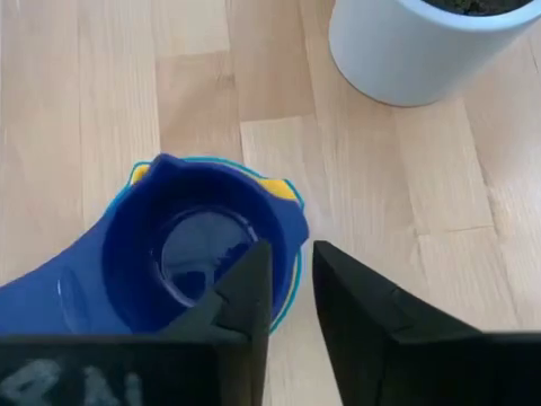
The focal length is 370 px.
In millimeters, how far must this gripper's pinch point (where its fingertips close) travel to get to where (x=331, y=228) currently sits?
107

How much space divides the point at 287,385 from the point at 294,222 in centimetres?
9.8

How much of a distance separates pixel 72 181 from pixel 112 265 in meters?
0.08

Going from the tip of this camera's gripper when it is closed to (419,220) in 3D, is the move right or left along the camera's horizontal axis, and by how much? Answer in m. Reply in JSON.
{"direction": "right", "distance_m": 0.081}

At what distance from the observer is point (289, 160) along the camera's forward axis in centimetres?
21.9

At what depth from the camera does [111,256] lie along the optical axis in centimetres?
15.1

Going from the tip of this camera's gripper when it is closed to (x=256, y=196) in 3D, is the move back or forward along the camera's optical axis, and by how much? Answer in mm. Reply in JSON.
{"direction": "forward", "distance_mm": 50}

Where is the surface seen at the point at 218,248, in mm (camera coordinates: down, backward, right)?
(25, -200, -29)

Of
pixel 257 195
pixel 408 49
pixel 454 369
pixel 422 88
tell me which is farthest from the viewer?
pixel 422 88

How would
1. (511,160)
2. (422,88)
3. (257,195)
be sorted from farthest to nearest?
(511,160) → (422,88) → (257,195)

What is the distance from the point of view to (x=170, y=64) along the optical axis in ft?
0.74

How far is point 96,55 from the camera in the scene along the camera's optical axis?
22.3 cm

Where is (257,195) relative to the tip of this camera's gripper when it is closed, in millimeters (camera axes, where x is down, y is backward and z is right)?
(-22, -47, -12)

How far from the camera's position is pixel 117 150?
21.2cm

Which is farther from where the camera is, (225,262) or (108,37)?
(108,37)

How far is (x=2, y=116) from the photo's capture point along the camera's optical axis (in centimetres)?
21.1

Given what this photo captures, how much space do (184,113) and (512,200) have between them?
0.671 ft

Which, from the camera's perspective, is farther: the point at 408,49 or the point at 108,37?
the point at 108,37

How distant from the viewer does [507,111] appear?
0.24 meters

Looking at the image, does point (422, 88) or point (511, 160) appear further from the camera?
point (511, 160)

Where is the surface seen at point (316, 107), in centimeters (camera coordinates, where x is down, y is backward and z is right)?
(-5.9, -22.7, 2.8)

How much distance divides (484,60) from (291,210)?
130 millimetres

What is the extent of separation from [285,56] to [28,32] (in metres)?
0.16

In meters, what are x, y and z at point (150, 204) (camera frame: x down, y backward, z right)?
(0.001, -0.175, -0.058)

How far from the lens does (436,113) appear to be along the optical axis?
23.2cm

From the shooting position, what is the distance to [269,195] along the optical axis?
151 mm

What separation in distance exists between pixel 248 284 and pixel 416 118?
0.637 ft
